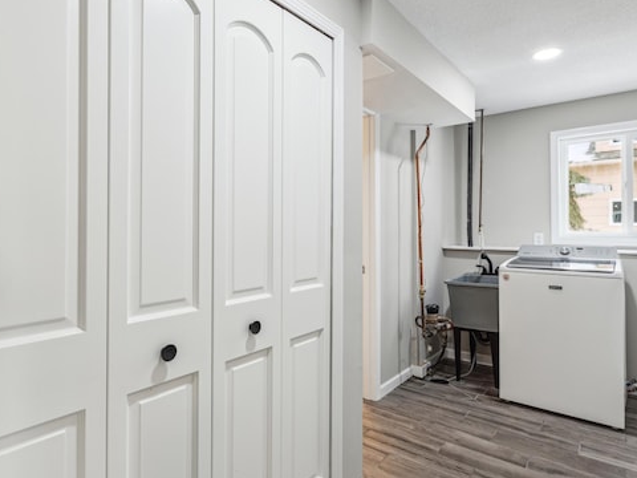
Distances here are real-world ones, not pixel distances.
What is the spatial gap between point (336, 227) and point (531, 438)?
6.09ft

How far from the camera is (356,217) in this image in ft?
5.90

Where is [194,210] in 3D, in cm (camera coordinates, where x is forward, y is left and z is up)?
(112, 35, 8)

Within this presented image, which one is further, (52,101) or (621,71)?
(621,71)

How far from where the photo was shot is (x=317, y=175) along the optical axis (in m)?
1.57

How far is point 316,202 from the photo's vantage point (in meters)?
1.56

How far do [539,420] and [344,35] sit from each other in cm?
260

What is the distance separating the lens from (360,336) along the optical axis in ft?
6.09

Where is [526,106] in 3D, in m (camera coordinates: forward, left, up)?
(3.58, -1.81, 1.16)

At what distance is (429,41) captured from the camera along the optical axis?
7.50 ft

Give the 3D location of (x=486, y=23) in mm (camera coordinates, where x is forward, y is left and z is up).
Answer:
(2099, -862, 1115)

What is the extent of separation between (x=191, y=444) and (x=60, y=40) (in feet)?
3.48

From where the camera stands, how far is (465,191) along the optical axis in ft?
13.1

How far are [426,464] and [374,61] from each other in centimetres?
207

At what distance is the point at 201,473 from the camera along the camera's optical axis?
1.13 metres

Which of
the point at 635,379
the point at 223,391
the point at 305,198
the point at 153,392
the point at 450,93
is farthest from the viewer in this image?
the point at 635,379

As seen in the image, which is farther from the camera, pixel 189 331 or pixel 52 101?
pixel 189 331

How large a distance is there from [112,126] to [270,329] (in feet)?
2.62

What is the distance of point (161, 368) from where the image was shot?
3.38ft

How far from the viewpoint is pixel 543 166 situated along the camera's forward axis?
141 inches

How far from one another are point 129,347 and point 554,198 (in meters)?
3.64

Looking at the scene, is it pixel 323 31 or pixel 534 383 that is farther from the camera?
pixel 534 383

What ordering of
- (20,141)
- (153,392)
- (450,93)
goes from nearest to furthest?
(20,141) → (153,392) → (450,93)
